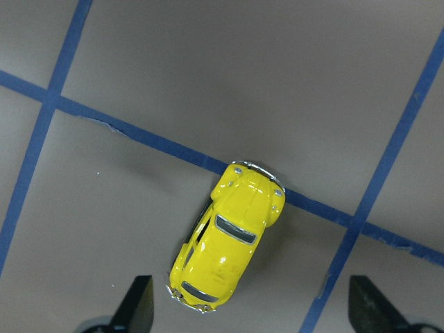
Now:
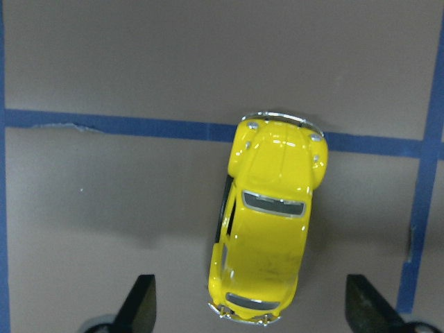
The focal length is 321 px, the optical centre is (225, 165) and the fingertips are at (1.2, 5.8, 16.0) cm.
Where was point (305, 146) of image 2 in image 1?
[269, 195]
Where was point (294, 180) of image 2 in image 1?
[254, 217]
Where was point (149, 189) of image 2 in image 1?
[148, 189]
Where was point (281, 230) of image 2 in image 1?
[234, 249]
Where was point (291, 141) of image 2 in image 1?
[260, 189]
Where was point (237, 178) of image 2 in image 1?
[216, 204]
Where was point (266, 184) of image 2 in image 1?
[234, 214]
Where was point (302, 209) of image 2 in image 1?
[253, 240]
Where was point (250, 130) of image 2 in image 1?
[235, 173]
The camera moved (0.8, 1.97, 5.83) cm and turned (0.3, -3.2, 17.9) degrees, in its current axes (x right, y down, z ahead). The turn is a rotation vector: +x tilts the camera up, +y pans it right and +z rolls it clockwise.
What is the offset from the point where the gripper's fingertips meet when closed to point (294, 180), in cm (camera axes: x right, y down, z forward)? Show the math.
In image 1: (254, 217)
Lens distortion: small
Corrected for the turn = (254, 217) rotated by (-0.3, 3.2, -17.9) degrees = (287, 205)
Shift in y = 205 - 180 = 25 px
Pixels from centre = 205 - 165 = 40 px
Depth = (focal length × move down - pixels from centre × move ahead) / shift = (321 × 1.97 - 40 × 5.83) / 25 = (632.37 - 233.2) / 25 = 399.17 / 25 = 16.0 cm
Right of the camera = (x - centre x) × depth / focal length = (294 - 225) × 16.0 / 321 = 3.4 cm
Down from the camera = (y - centre y) × depth / focal length = (180 - 165) × 16.0 / 321 = 0.7 cm
From the fingertips = (right, down, depth) - fingertips = (3.4, 0.7, 16.0) - (1.2, 5.8, 16.0) = (2.2, -5.1, 0.0) cm
Would the fingertips close on that exact spot? no
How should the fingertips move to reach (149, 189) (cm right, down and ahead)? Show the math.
In image 1: (148, 189)
Lens distortion: small
Corrected for the turn = (148, 189) rotated by (-0.3, 3.2, -17.9) degrees = (178, 210)
Shift in x = 178 - 149 = 29 px
Pixels from centre = 178 - 225 = -47 px
Depth = (focal length × move right - pixels from centre × move ahead) / shift = (321 × 0.8 - (-47) × 5.83) / 29 = (256.8 - (-274.01)) / 29 = 530.81 / 29 = 18.3 cm
Right of the camera = (x - centre x) × depth / focal length = (149 - 225) × 18.3 / 321 = -4.3 cm
Down from the camera = (y - centre y) × depth / focal length = (189 - 165) × 18.3 / 321 = 1.4 cm
From the fingertips = (right, down, depth) - fingertips = (-4.3, 1.4, 18.3) - (1.2, 5.8, 16.0) = (-5.5, -4.4, 2.3) cm
Would the fingertips close on that exact spot? no
